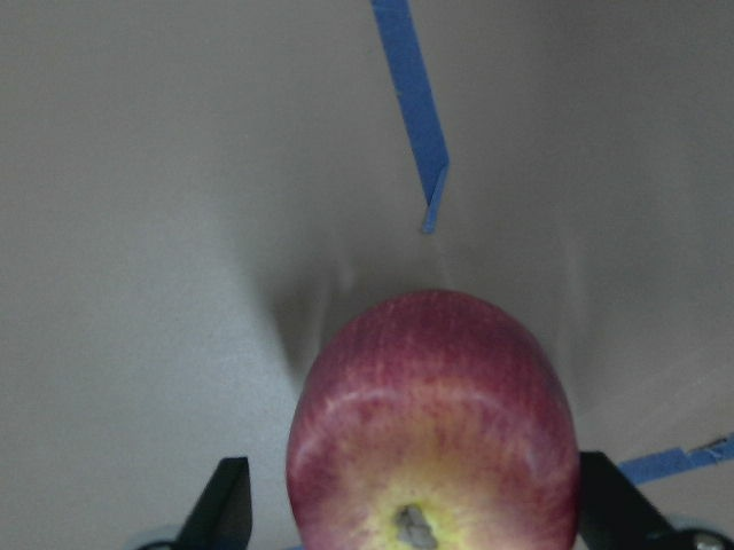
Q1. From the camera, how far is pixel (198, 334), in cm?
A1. 17.2 cm or so.

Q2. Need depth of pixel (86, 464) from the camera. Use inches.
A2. About 7.2 in from the camera.

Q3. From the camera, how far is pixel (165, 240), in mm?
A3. 165 mm from the camera.

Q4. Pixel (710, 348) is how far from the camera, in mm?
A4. Approximately 168 mm.

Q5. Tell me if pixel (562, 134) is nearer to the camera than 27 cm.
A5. yes

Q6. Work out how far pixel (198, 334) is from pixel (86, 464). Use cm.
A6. Approximately 6.4 cm.

